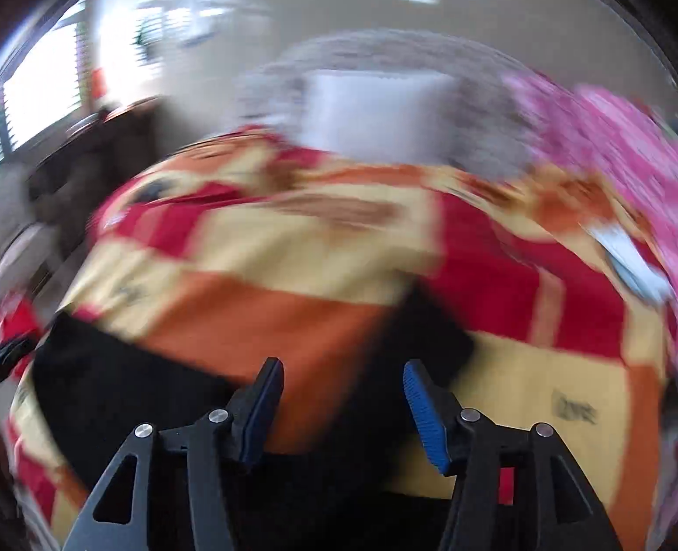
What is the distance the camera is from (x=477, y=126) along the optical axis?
2.116 ft

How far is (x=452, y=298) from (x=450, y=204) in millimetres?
186

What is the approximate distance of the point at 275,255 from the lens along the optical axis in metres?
0.24

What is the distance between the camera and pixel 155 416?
0.464 feet

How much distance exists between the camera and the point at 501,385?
165 mm

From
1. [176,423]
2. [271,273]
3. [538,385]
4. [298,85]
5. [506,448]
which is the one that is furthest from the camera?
[298,85]

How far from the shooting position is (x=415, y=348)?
0.611ft

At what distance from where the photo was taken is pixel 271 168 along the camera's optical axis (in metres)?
0.62

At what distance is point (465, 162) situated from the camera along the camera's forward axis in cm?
66.6

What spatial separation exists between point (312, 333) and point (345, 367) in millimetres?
40

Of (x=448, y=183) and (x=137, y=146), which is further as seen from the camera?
(x=137, y=146)

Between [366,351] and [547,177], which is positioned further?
[547,177]

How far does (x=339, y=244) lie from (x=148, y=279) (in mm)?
221

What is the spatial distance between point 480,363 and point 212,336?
22.1cm

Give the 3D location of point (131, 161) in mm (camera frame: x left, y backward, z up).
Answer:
(1584, -1471, 906)

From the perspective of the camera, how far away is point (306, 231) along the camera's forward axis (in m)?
0.24

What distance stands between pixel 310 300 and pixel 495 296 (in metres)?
0.15

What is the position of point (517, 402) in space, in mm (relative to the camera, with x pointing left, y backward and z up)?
(-136, -154, -94)

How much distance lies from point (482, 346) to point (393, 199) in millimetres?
222

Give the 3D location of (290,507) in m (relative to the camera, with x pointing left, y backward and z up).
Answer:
(0.028, -0.107, -0.129)

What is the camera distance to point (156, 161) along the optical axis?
1.48m

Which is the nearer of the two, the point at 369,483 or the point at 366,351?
the point at 369,483

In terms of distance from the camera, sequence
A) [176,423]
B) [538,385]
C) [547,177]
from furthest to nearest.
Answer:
[547,177]
[538,385]
[176,423]
